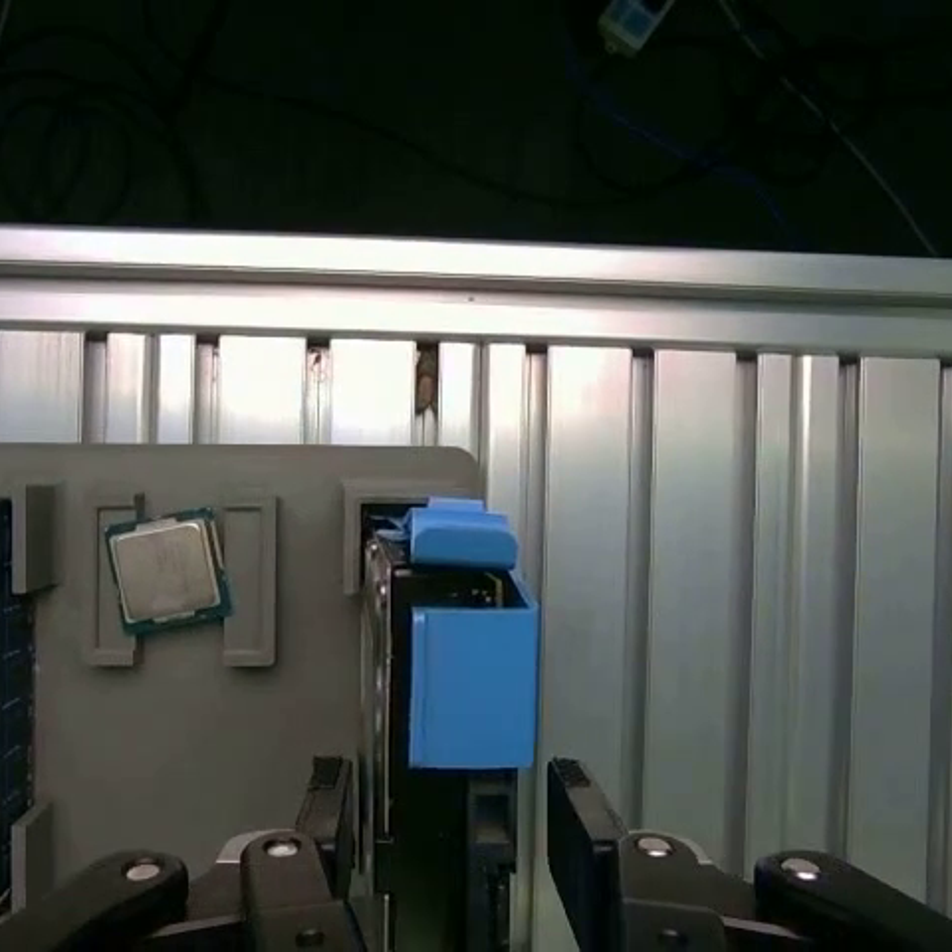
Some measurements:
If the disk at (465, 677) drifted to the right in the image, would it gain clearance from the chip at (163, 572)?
Yes
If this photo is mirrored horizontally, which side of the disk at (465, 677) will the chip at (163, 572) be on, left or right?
Right
